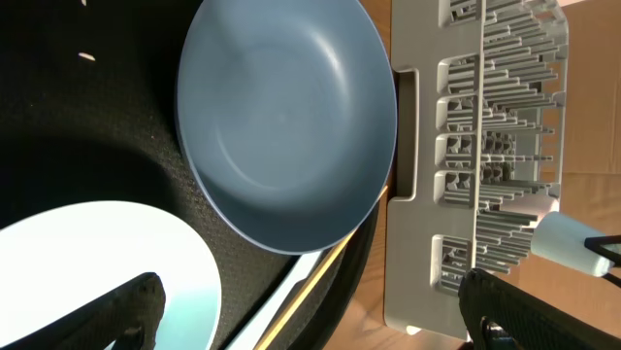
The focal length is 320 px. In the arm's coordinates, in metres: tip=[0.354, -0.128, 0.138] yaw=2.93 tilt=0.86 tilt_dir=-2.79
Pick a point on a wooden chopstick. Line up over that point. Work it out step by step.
Wooden chopstick: at (275, 330)
Going straight down, the gripper lands at: (179, 232)
Offset right in the image ~ 0.092 m
Offset up in the image ~ -0.101 m
Image right, in the arm's axes = (cos(yaw), sin(yaw)) = (cos(2.93), sin(2.93)) = (-0.978, 0.210)
Image up, in the arm's axes = (-sin(yaw), cos(yaw)) = (-0.210, -0.978)
Move = offset right * image right + offset up * image up = 0.092 * (-0.978, 0.210) + (-0.101) * (-0.210, -0.978) = (-0.069, 0.118) m
Goal = tip + move = (0.354, -0.128) + (-0.069, 0.118) = (0.285, -0.010) m
Distance to move = sqrt((-0.069)**2 + 0.118**2) = 0.137 m
Lined up to begin with (within 0.02 m)? 0.137 >= 0.02, so no
